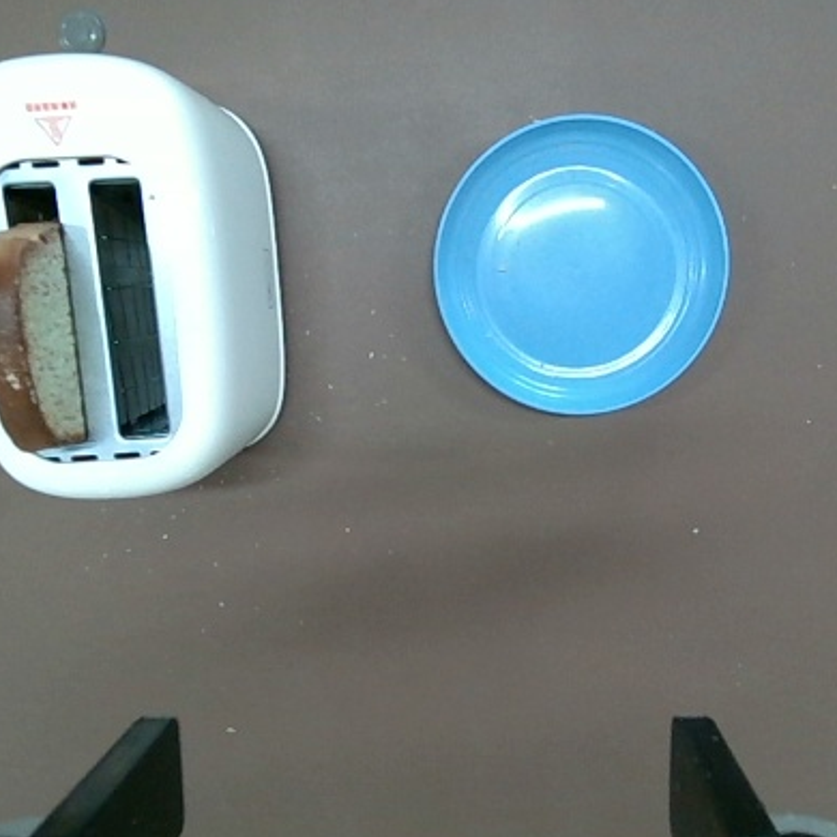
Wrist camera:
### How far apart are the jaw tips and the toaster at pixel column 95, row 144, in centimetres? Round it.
Looks like 35 centimetres.

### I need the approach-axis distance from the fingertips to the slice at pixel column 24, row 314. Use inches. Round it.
Around 8 inches forward.

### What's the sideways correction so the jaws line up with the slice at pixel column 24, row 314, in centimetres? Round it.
My estimate is 19 centimetres left.

